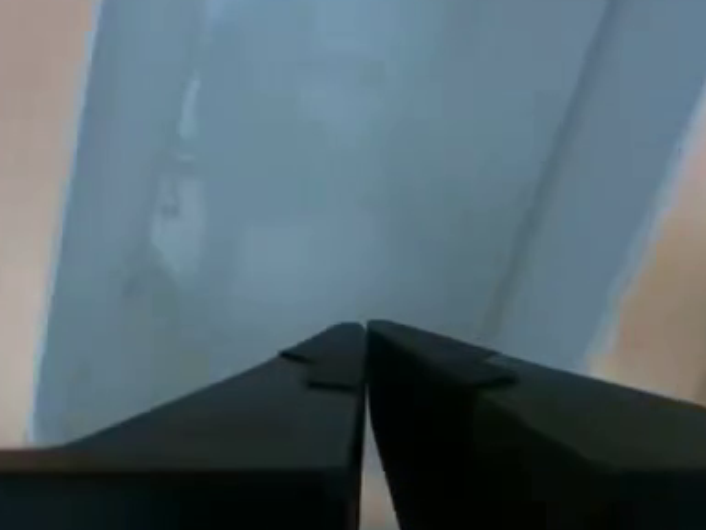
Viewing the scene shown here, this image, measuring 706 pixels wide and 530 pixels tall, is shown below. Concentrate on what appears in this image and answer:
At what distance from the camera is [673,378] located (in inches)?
9.51

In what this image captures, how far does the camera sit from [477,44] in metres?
0.19

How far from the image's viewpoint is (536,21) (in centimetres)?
19.2

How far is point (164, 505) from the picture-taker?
0.04 metres

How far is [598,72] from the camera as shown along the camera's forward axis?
0.20m

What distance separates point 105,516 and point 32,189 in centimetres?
17.1

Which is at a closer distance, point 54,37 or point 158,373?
point 54,37

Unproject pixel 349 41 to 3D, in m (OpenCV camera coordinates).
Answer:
(-0.001, -0.070, 0.183)

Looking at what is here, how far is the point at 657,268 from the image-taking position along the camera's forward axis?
0.23m

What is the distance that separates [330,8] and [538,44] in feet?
0.22

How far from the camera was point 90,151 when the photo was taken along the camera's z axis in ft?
0.59

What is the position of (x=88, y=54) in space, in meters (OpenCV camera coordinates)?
(-0.080, -0.064, 0.170)

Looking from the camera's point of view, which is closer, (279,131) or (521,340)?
(279,131)

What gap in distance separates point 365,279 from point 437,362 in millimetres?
133

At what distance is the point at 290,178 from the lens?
0.19 m

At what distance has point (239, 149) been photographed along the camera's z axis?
7.34 inches

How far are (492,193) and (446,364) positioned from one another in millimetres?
142

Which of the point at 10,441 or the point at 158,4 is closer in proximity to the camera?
the point at 158,4

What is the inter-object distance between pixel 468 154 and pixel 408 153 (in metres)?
0.02

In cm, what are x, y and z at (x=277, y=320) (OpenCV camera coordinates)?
(-2.6, 1.9, 20.6)

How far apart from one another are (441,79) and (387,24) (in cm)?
2.4
